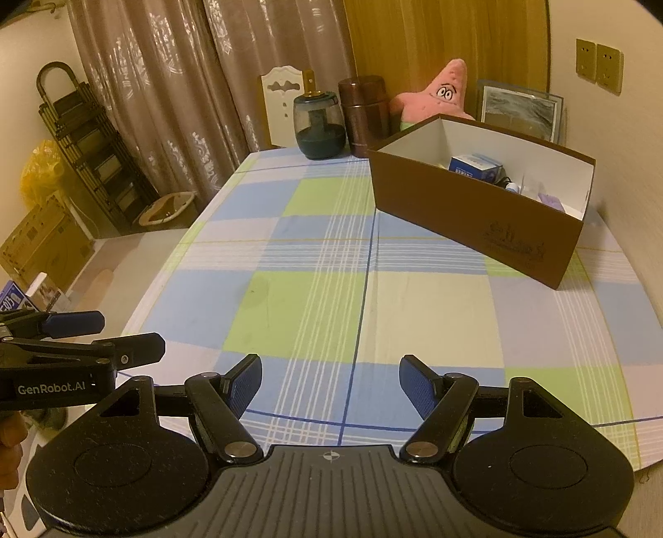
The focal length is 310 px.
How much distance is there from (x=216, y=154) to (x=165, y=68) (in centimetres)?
69.0

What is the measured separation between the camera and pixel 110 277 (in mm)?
1044

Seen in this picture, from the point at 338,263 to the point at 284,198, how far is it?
0.247 m

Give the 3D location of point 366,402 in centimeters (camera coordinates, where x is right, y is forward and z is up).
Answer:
(3.9, 30.6, -12.0)

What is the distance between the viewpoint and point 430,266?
1.384 feet

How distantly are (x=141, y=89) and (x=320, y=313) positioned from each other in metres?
2.002

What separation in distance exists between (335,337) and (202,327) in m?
0.193

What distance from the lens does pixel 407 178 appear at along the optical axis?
0.433m

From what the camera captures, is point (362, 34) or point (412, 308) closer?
point (412, 308)

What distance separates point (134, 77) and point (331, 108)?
5.468 feet

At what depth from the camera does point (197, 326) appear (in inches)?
16.41

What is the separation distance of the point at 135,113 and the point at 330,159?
174.6 cm

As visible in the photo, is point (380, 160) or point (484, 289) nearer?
point (484, 289)

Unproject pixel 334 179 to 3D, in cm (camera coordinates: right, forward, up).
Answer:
(1.1, 64.2, 23.3)

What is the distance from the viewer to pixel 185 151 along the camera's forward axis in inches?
68.71

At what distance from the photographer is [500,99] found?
1.810 ft

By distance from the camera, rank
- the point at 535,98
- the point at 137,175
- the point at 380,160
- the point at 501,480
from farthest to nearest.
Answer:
the point at 137,175, the point at 535,98, the point at 380,160, the point at 501,480

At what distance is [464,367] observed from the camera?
30.8 centimetres

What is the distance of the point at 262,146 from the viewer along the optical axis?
165.8 centimetres

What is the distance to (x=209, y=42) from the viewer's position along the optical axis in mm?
1183

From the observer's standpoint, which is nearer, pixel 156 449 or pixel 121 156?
pixel 156 449

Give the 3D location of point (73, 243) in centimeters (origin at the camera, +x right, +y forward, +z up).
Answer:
(-130.9, 117.2, 22.5)

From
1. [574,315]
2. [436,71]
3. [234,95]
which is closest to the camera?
[574,315]
